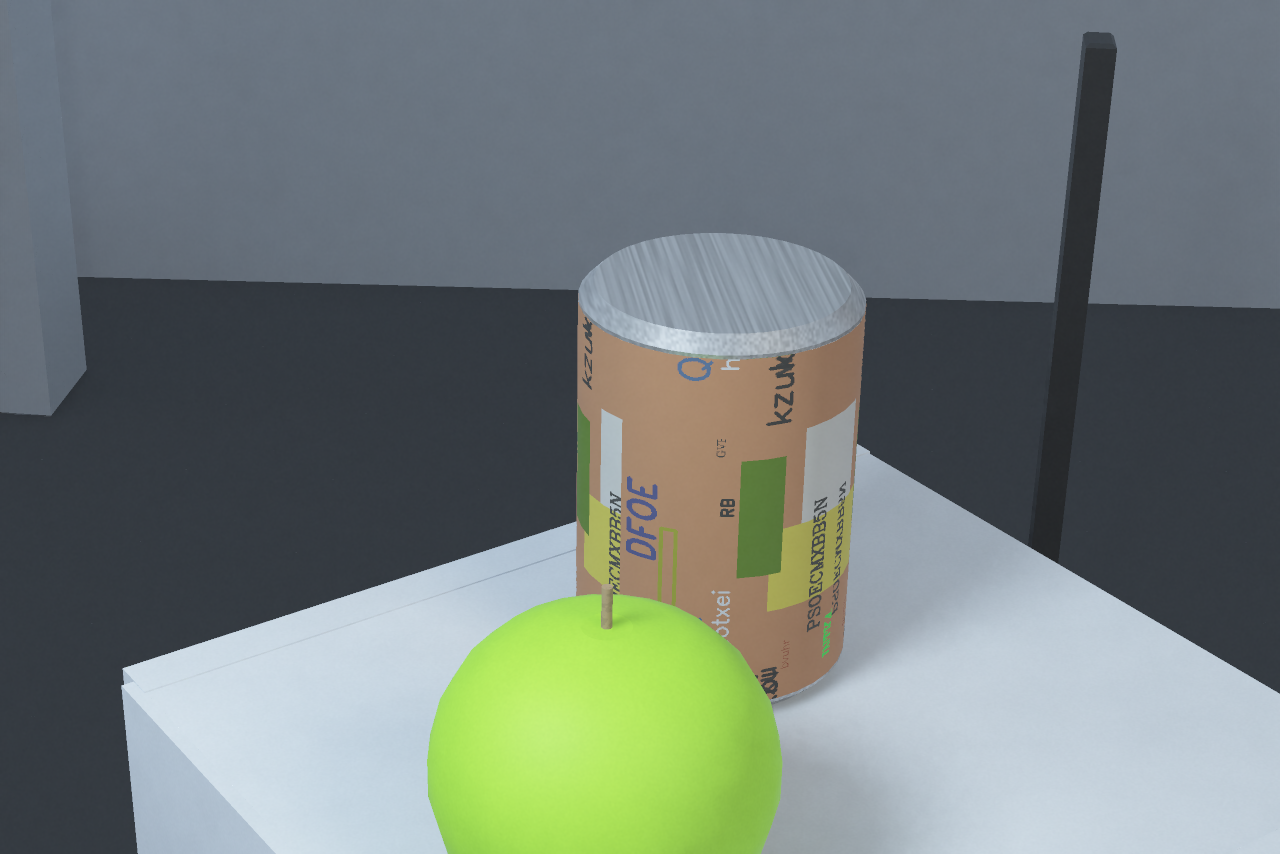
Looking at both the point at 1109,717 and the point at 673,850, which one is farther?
the point at 1109,717

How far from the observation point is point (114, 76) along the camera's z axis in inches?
149.36

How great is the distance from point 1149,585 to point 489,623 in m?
2.55

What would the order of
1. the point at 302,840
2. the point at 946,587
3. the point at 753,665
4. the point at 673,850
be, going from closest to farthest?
the point at 673,850 → the point at 302,840 → the point at 753,665 → the point at 946,587

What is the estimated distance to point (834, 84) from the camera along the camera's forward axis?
12.369 ft

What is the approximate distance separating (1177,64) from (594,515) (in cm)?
332.1

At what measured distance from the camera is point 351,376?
3.62 m

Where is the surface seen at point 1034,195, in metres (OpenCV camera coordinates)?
(0.660, -0.387, 3.848)

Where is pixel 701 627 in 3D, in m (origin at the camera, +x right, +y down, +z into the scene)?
(0.014, 0.045, 0.517)

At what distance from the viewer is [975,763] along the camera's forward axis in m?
0.59

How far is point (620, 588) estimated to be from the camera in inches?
23.57

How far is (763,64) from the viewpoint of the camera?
12.329ft

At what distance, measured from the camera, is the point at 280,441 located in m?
3.42

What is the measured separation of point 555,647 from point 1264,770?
204 millimetres

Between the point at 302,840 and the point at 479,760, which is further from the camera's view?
the point at 302,840

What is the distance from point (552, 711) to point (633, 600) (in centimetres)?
4.2

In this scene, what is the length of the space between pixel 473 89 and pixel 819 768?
328.1cm

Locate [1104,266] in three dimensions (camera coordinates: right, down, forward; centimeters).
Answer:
(78.7, -27.2, 390.2)

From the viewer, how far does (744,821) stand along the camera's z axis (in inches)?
19.62

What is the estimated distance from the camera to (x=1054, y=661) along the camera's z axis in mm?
635

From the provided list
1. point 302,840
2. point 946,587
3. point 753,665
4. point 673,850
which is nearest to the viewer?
point 673,850

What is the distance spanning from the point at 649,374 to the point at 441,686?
113 millimetres
